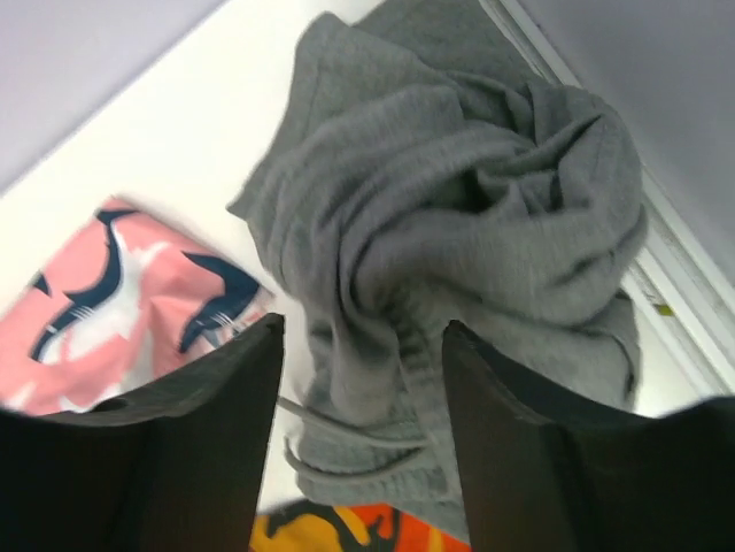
pink cloth position in the image:
(126, 300)
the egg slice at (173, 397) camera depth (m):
not visible
